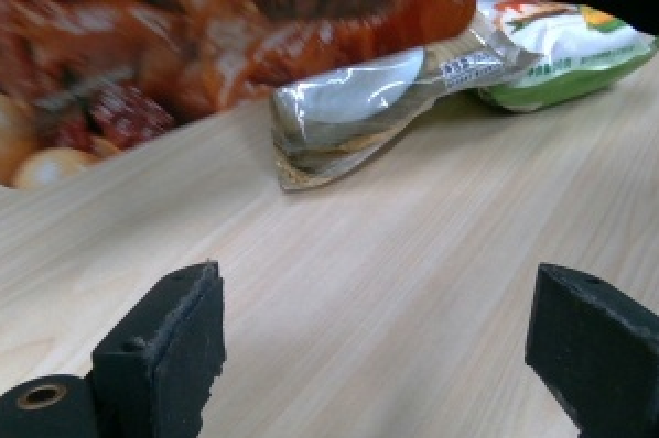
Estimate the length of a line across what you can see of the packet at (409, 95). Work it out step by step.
Real size ≈ 14.4 cm
Edge pixels: (274, 146), (526, 52)
Apparent size = √((526 − 274)² + (146 − 52)²) = 269 px
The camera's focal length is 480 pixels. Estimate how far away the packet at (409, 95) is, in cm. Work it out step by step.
Distance from the camera = focal length × real size / apparent size = 480 × 14.4 / 269 = 25.7 cm
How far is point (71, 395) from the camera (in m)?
0.066
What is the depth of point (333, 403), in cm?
17.6
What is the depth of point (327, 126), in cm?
24.4
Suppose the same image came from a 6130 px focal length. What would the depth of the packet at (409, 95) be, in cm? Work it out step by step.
Distance from the camera = focal length × real size / apparent size = 6130 × 14.4 / 269 = 328.1 cm
